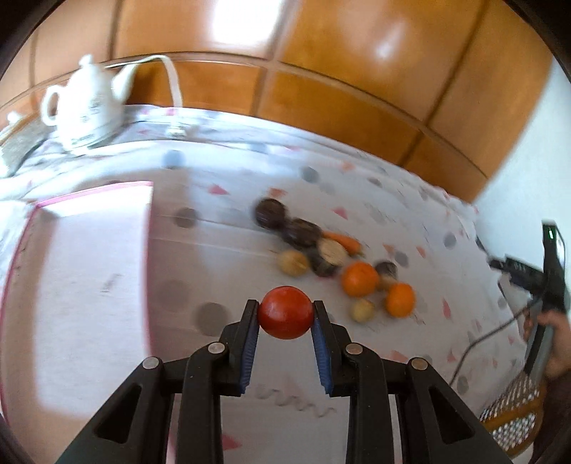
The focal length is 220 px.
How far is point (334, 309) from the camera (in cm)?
21.1
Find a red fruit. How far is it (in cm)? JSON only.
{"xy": [286, 309], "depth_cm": 10.3}
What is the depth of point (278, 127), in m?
0.39
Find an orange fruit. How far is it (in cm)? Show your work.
Position in the image: (359, 279)
Edge pixels: (351, 263), (367, 295)
Span in the image = √((367 − 351)² + (295 − 263)²) = 36 px
Real span ≈ 3.7 cm
Distance = focal length × real span / span in the image = 220 × 3.7 / 36 = 22.6 cm
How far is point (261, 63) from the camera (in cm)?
30.5
